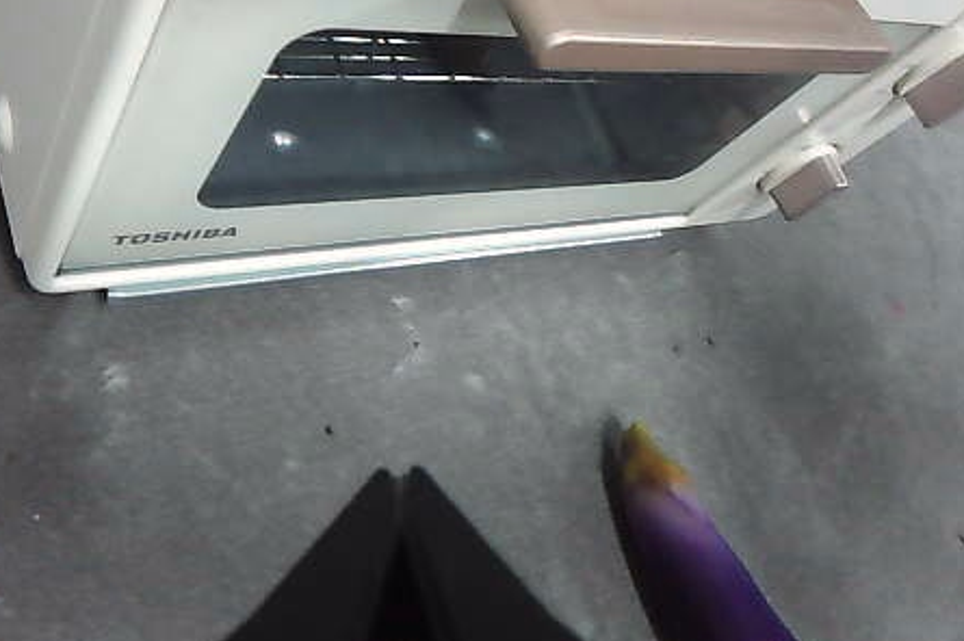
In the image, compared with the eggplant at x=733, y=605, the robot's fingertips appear higher.
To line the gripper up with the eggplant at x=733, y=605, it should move 121mm to the right and 176mm down.
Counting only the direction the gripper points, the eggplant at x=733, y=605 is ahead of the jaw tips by 192mm.
